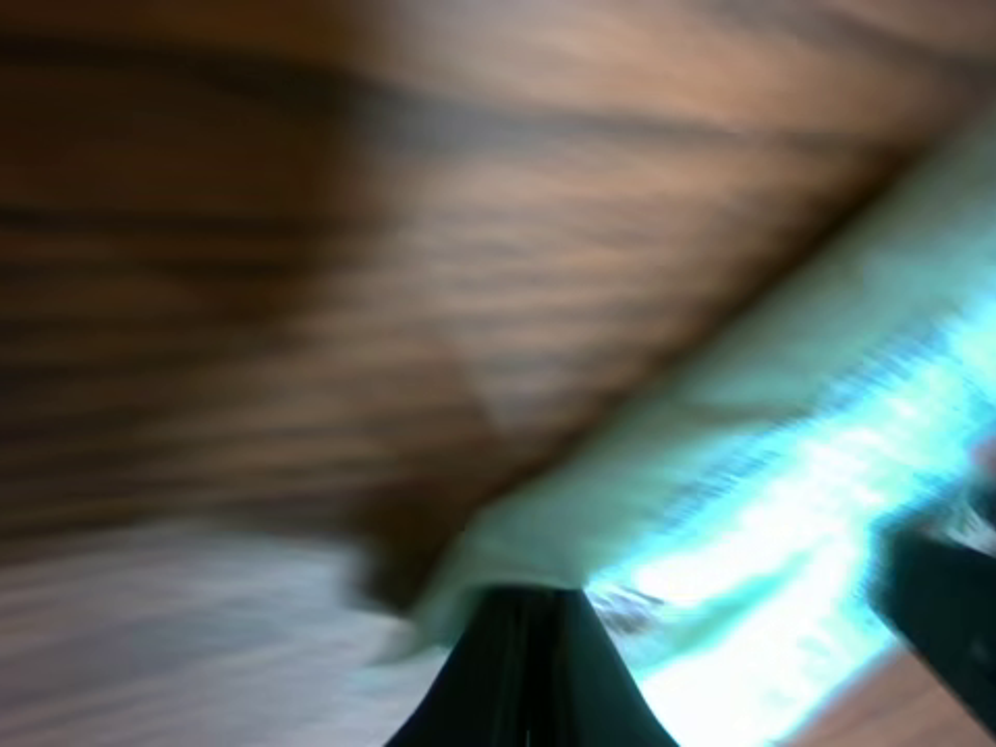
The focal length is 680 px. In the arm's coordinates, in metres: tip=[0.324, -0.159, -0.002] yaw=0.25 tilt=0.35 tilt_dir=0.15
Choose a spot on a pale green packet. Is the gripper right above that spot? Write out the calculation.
Pale green packet: pixel (980, 324)
Going straight down, the gripper lands at: (508, 574)
Error right in the picture ≈ 0.080 m
Error up in the picture ≈ 0.030 m
Picture right, in the arm's axes = (cos(yaw), sin(yaw)) = (cos(0.25), sin(0.25)) = (0.969, 0.247)
Picture up, in the arm's axes = (-sin(yaw), cos(yaw)) = (-0.247, 0.969)
Move = error right * picture right + error up * picture up = 0.080 * (0.969, 0.247) + 0.030 * (-0.247, 0.969) = (0.070, 0.049) m
New position = tip + move = (0.324, -0.159) + (0.070, 0.049) = (0.394, -0.110) m
Length of the move = sqrt(0.070^2 + 0.049^2) = 0.085 m
Lined up (within 0.02 m)? 0.085 >= 0.02, so no
